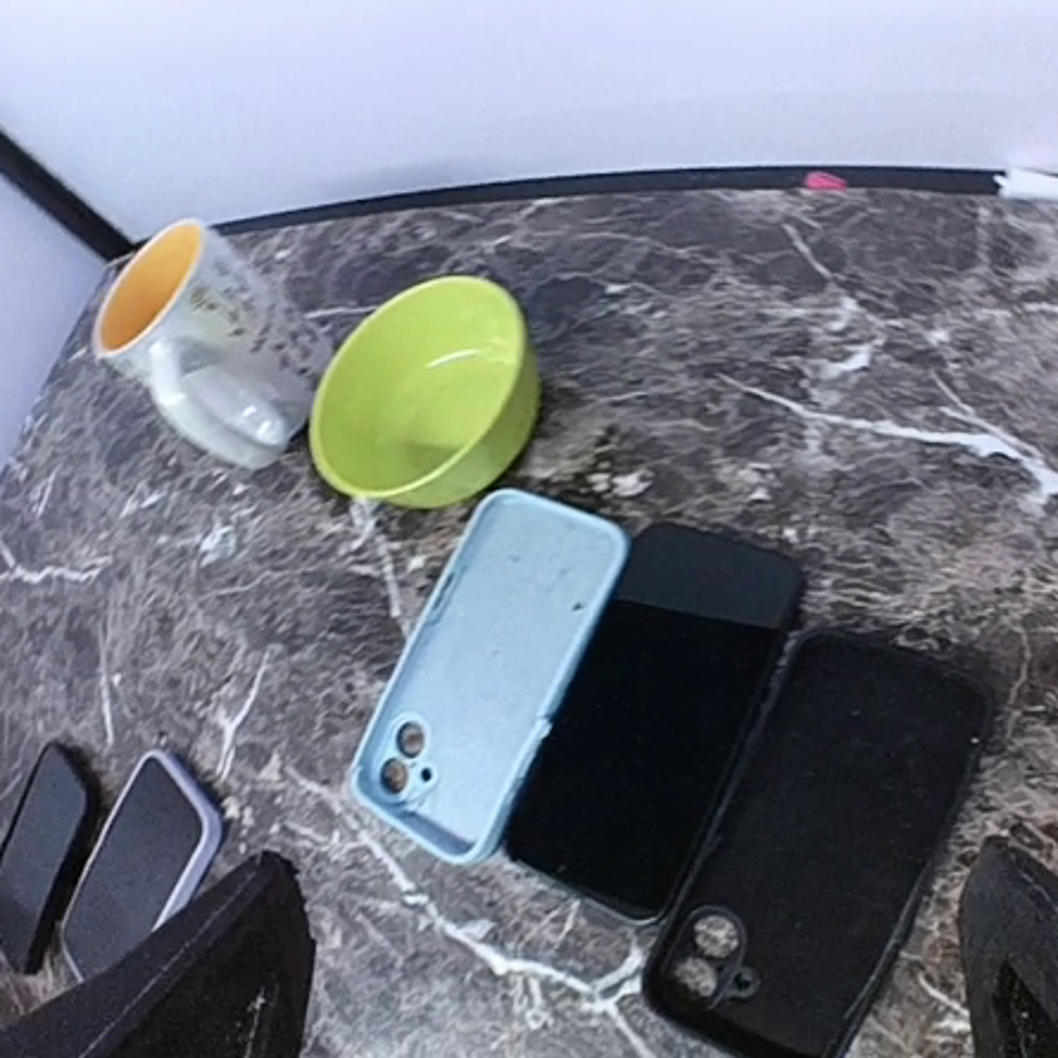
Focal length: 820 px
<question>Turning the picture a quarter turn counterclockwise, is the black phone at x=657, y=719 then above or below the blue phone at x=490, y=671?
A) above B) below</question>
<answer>A</answer>
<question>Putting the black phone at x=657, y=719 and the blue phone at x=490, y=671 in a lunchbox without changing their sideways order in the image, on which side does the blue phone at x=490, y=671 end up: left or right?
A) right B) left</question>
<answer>B</answer>
